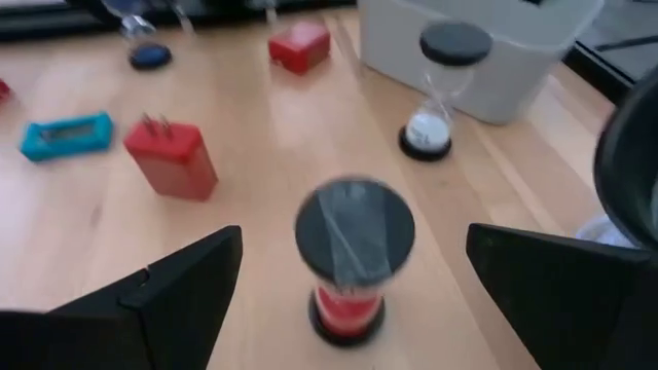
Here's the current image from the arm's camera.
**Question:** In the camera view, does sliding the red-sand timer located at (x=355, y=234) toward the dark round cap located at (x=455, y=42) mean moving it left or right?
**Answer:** right

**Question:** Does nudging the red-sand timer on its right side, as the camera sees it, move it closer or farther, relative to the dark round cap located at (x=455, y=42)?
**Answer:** farther

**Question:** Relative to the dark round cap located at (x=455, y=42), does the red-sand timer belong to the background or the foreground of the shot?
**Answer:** the foreground

